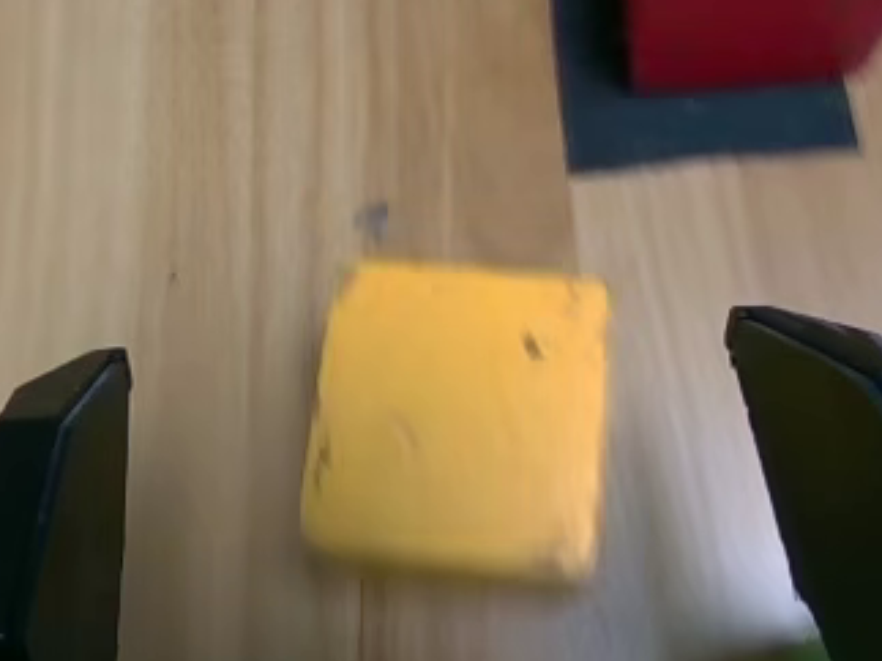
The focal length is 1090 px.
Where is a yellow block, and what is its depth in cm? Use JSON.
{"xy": [454, 452], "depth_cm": 14.5}
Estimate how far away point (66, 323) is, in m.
0.203
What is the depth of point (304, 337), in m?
0.195
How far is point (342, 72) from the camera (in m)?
0.211
